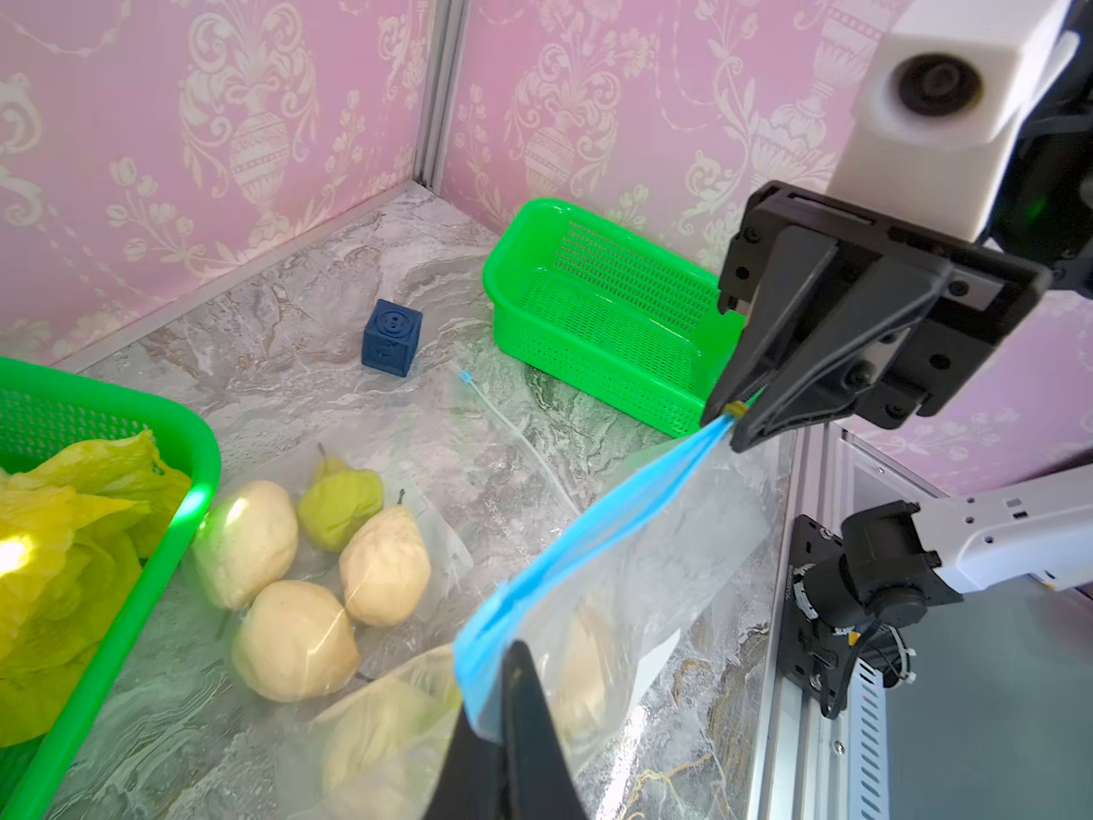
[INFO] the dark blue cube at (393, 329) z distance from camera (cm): 51.4
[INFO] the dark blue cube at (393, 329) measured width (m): 0.059
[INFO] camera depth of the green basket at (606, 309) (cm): 71.8
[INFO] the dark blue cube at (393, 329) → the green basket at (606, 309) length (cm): 35.5
